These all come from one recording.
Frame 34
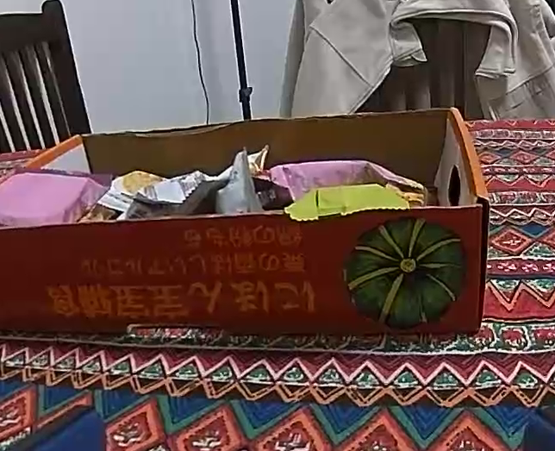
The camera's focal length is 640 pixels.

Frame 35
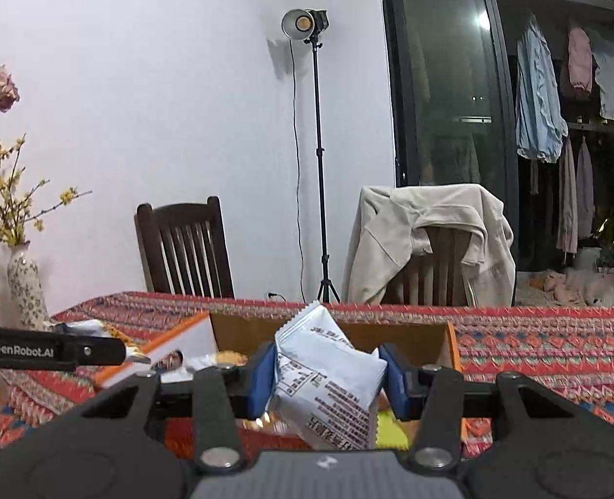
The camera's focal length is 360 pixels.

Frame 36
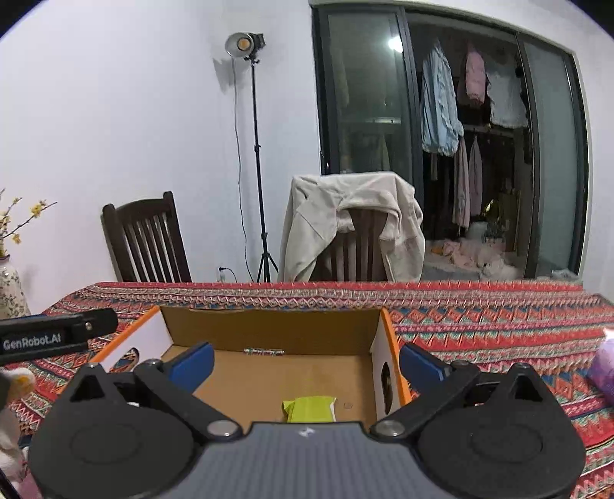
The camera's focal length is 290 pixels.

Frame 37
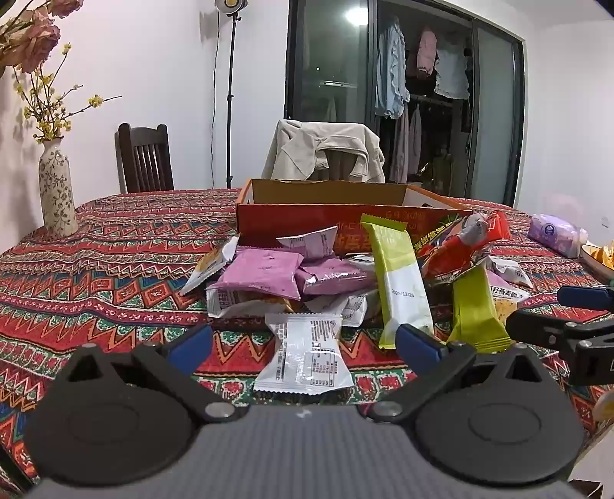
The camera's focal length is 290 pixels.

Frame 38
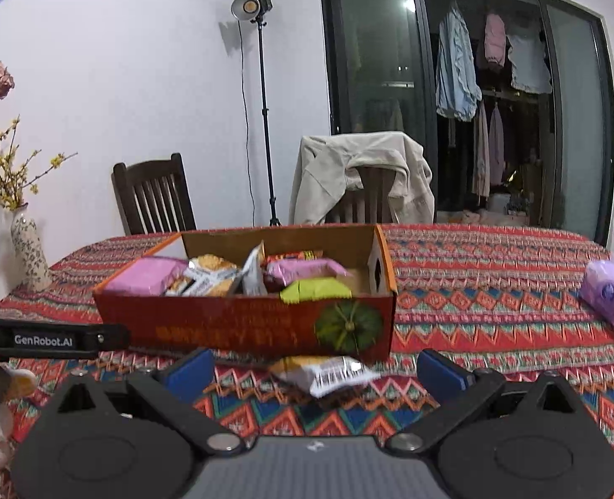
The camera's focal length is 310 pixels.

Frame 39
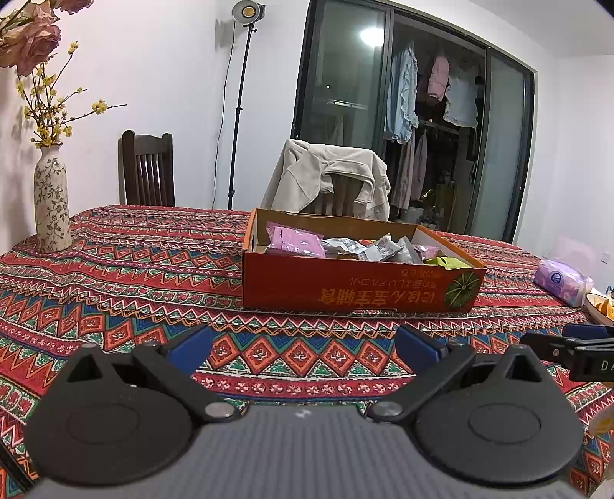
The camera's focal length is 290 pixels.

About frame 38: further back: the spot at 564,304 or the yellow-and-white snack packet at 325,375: the spot at 564,304
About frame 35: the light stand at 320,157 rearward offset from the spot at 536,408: 176.7 cm
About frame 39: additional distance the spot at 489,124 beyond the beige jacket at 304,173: 74.8 cm
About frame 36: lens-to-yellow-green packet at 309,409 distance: 24.8 cm
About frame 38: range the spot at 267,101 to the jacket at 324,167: 86.3 cm
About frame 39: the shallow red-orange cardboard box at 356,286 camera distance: 32.1 cm
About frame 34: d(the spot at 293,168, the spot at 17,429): 19.4 cm
